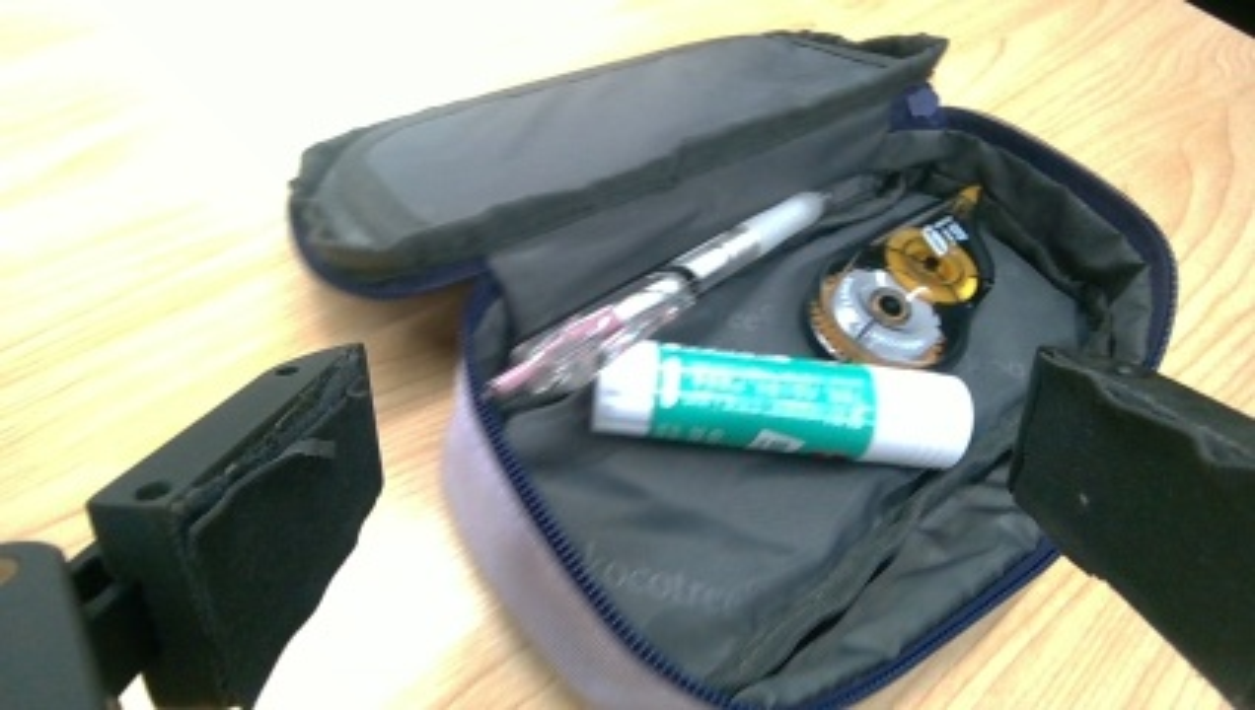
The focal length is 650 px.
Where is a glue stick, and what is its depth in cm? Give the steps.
Position in the image: (717, 397)
Endpoints: (594, 383), (971, 424)
Apparent span = √((971 - 594)² + (424 - 383)²) = 379 px
Physical span ≈ 9.8 cm
Depth = focal length · physical span / apparent span = 650 · 9.8 / 379 = 16.8 cm
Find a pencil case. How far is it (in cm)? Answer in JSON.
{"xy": [720, 578], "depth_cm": 14.9}
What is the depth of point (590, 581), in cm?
12.0
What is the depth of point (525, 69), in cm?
27.1
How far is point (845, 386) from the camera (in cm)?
16.5
